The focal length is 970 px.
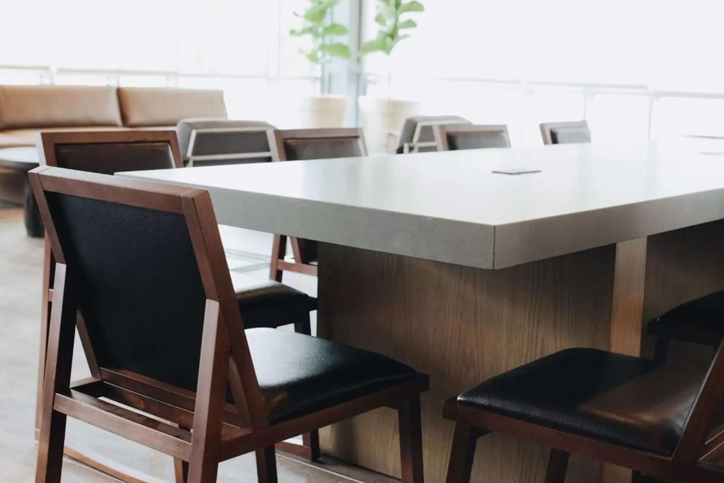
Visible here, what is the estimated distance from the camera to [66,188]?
1.46 meters

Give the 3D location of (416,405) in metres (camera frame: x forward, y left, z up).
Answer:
(1.77, -0.10, -0.30)

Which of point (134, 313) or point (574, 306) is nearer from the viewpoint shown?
point (134, 313)

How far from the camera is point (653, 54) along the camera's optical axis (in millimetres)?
8131

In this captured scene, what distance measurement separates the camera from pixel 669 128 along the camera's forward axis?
321 inches

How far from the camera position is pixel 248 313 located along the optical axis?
229 cm

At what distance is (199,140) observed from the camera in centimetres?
430

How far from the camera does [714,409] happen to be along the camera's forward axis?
1352 mm

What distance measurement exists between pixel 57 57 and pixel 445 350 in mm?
6695

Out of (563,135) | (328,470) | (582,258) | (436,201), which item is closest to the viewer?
(436,201)

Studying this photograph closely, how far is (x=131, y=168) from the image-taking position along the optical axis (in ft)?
8.20

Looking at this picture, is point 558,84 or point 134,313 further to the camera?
point 558,84

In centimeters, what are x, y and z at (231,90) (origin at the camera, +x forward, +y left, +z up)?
(948, 127, 148)

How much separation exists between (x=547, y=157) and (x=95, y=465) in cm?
145

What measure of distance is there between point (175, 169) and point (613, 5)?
22.8 ft

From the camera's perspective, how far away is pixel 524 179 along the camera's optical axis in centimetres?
206

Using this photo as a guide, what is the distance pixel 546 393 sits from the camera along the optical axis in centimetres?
157

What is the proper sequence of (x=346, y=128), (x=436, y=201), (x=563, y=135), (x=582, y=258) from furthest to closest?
(x=563, y=135) → (x=346, y=128) → (x=582, y=258) → (x=436, y=201)

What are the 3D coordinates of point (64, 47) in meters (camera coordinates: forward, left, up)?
(8.08, 2.46, 1.61)

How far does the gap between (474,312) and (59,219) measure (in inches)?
37.9

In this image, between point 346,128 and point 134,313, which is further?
point 346,128

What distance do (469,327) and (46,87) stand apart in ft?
20.0

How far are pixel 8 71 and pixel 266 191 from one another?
681 centimetres
